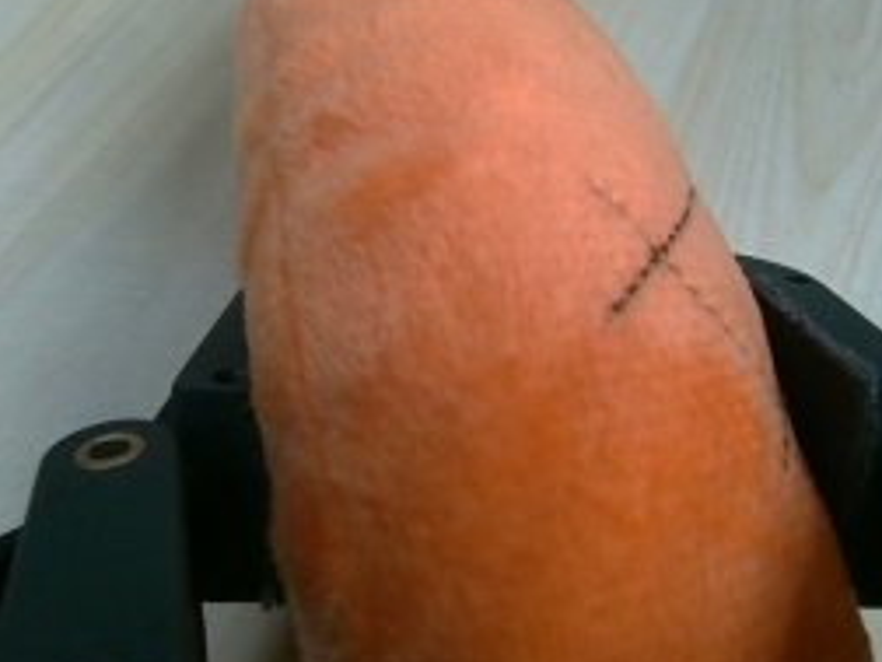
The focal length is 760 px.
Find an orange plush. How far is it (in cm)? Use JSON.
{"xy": [547, 516], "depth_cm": 5.6}
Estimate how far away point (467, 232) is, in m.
0.06
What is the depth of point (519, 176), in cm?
6.4
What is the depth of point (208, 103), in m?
0.14
